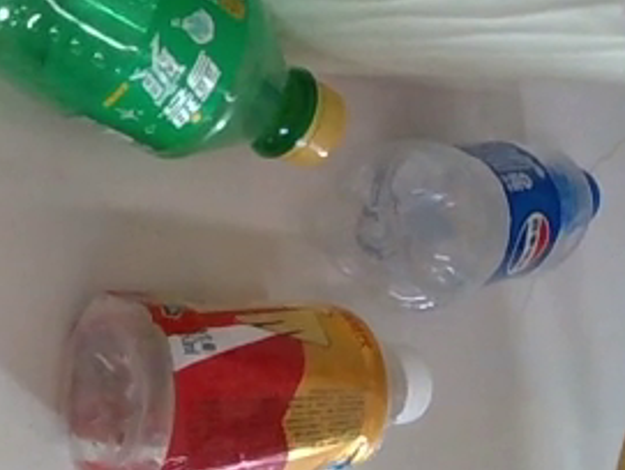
Q: What's the camera's distance to point (109, 362)?
A: about 27.4 centimetres
Q: please estimate depth for the red-and-orange-labelled bottle at (229, 395)
A: about 26.4 centimetres
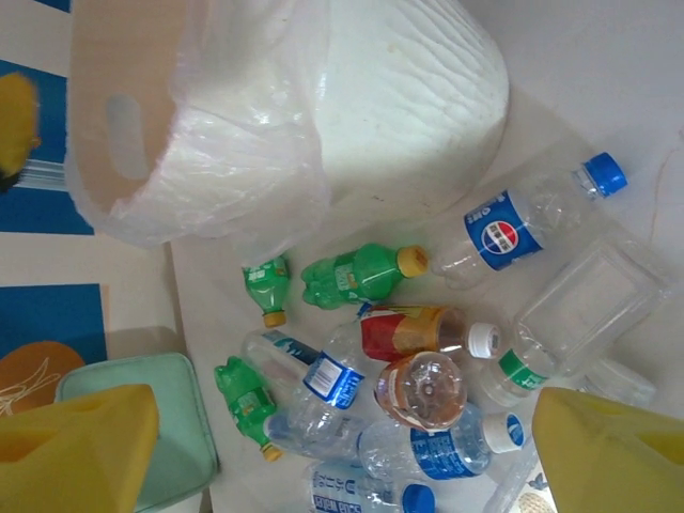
Q: What's the camera's distance to point (159, 442)?
A: about 70.6 centimetres
Q: please estimate depth for point (435, 160)
A: about 33.1 centimetres
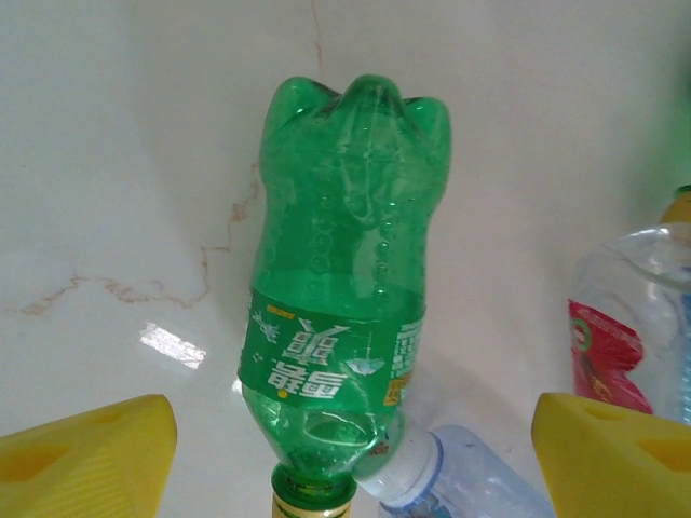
Q: What's the camera's distance to the green bottle at (346, 270)?
A: about 12.0 centimetres
Q: please estimate depth for point (625, 38)
A: about 17.8 centimetres
